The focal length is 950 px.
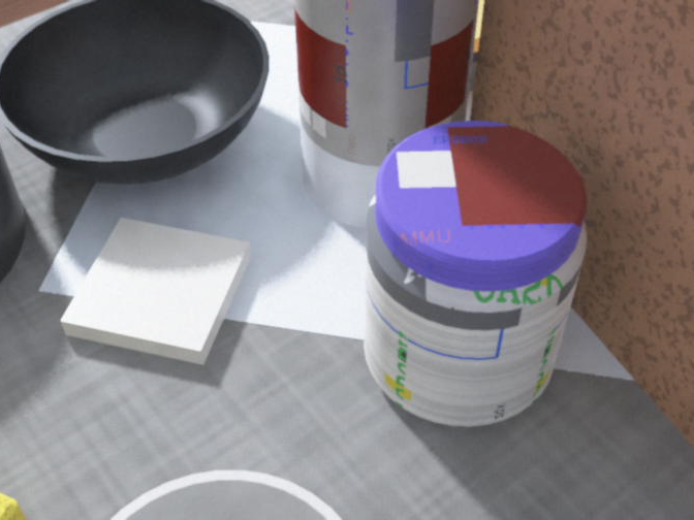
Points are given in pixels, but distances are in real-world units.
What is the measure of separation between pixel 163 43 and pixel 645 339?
0.292 metres

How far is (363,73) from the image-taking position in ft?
1.231

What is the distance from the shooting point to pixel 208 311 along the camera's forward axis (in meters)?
0.397

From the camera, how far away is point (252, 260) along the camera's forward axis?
429mm

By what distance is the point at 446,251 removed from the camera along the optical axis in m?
0.303

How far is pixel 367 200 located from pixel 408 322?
0.110 metres

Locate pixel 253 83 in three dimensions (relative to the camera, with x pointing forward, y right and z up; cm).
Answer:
(47.1, -4.6, 8.7)

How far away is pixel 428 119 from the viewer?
0.397 meters

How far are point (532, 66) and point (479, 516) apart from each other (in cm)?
17.2

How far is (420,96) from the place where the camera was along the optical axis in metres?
0.386

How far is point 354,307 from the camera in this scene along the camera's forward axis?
1.347ft

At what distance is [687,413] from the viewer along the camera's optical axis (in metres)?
0.360

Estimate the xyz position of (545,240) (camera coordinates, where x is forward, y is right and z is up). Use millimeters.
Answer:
(305, 64, 6)

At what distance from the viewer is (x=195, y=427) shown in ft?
1.220

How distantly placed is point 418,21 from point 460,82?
1.83 inches

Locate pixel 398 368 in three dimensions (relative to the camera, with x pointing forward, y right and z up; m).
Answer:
(0.354, 0.019, -0.040)

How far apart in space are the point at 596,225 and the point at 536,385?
0.067 m
